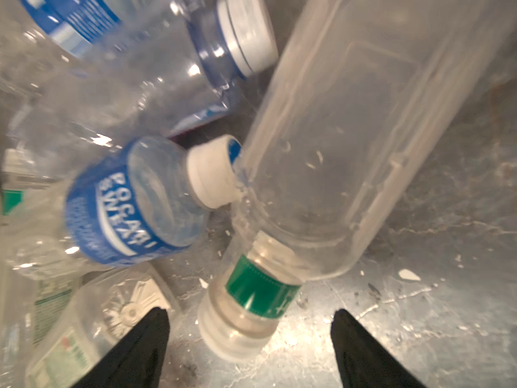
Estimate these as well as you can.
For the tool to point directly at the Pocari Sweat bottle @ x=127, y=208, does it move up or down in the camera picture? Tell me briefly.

Up, toward the Pocari Sweat bottle @ x=127, y=208.

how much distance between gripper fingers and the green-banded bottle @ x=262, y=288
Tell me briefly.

roughly 1.6 centimetres

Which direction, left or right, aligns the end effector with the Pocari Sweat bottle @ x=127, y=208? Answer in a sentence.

For the Pocari Sweat bottle @ x=127, y=208, it's left.

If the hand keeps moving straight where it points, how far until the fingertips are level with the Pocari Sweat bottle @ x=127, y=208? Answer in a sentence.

I'd say 2.3 centimetres.

